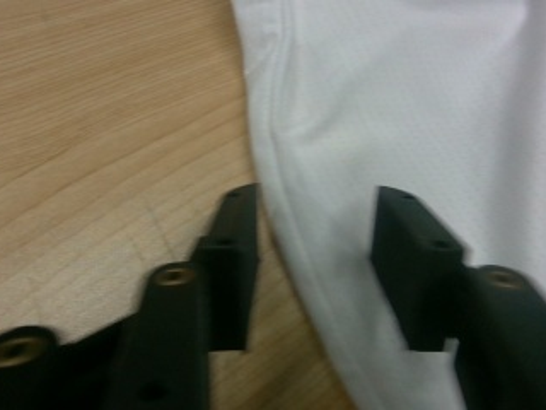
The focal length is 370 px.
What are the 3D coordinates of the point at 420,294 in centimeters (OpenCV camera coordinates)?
(2.9, 1.8, 7.2)

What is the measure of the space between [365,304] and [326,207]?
3.4 centimetres

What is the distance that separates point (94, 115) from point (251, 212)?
0.083 metres

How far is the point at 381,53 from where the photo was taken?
151 millimetres

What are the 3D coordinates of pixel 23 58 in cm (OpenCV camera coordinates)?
(-10.0, -5.8, 14.9)

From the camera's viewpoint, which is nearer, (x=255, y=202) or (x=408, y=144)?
(x=255, y=202)

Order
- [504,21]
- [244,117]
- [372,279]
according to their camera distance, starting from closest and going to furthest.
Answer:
[372,279]
[244,117]
[504,21]

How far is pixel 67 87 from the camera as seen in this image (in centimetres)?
14.2

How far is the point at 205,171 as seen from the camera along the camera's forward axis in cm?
12.5

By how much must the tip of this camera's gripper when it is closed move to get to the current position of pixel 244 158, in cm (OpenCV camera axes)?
(-2.2, -2.4, 1.4)

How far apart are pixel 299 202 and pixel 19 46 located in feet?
0.436

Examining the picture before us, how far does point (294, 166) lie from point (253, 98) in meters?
0.034

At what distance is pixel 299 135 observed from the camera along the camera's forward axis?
0.132m

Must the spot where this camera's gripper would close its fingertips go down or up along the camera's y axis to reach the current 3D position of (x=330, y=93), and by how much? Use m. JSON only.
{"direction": "up", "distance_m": 0.050}

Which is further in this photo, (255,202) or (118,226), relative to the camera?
(118,226)

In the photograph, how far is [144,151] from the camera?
5.06 inches

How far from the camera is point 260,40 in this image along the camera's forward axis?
155 millimetres

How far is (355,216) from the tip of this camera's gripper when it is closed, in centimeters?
1.5

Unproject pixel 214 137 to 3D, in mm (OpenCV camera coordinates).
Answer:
(-21, -24, 132)

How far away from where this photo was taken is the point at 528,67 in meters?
0.146

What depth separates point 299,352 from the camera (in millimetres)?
98

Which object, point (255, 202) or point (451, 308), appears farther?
point (255, 202)

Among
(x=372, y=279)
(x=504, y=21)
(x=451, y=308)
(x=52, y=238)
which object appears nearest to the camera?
(x=451, y=308)

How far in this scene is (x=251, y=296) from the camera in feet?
0.273

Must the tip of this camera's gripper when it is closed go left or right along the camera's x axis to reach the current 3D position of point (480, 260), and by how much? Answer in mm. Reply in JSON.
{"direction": "right", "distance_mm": 49}

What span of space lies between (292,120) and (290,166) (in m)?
0.020

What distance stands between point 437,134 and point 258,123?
0.065 m
